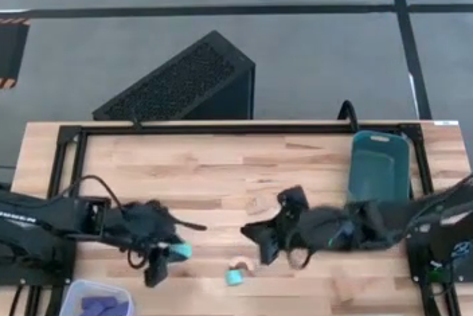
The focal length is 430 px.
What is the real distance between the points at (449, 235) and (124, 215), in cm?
64.8
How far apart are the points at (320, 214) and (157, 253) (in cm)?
35.6
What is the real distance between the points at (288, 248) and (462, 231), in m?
0.363
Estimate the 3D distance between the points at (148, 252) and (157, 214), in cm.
8.1
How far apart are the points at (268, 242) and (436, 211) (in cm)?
26.5
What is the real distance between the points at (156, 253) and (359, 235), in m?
0.398
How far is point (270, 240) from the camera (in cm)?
69.3
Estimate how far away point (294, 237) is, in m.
0.740
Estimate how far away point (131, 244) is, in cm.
82.3
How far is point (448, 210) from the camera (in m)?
0.658
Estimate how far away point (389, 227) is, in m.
0.674
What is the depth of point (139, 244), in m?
0.832
